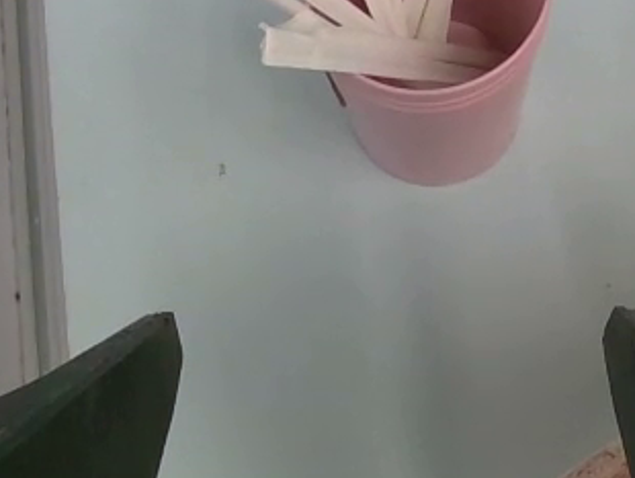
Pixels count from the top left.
- Give me the depth of the spot at (490, 411). In centimeters, please. Number only.
= 44.9
- Quick one: depth of the spot at (447, 442)? In centimeters, please. Number only.
= 45.1
- From this vantage point, how far off is the spot at (252, 191)? In centimeters, please. Number only.
= 49.6
- How much distance separates the camera from the spot at (222, 27)? In centimeters, please. Number only.
= 51.9
- What's the z-distance of the spot at (560, 183) from the camera? In centimeters, please. Number only.
= 46.4
